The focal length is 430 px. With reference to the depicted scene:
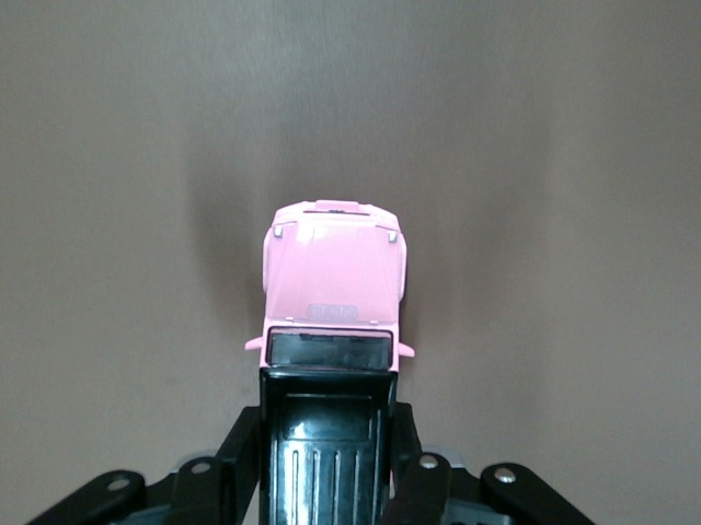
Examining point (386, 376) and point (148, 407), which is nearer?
point (386, 376)

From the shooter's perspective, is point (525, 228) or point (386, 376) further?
point (525, 228)

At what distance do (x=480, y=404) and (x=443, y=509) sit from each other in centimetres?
9.4

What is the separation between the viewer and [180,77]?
15.6cm

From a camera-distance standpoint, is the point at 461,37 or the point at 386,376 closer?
the point at 386,376

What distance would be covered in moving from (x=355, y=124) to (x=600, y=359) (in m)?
0.141

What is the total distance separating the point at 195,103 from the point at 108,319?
3.62 inches

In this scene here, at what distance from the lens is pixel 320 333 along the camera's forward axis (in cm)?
13.2

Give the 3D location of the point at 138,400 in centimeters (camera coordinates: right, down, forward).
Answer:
(-8.9, 5.5, 17.4)

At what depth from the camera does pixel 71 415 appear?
0.572 ft

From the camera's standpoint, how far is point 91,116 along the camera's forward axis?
6.18 inches

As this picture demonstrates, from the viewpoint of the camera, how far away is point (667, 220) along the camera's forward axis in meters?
0.170

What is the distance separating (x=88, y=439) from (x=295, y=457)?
0.105 metres

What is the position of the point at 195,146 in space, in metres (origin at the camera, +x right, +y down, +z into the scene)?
(-0.060, -0.046, 0.160)

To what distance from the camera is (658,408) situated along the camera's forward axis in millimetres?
182

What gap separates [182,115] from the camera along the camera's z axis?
158 millimetres

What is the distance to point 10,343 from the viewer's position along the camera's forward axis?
0.169m

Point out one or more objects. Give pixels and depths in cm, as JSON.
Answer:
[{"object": "jeep", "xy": [334, 279], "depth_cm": 13.4}]
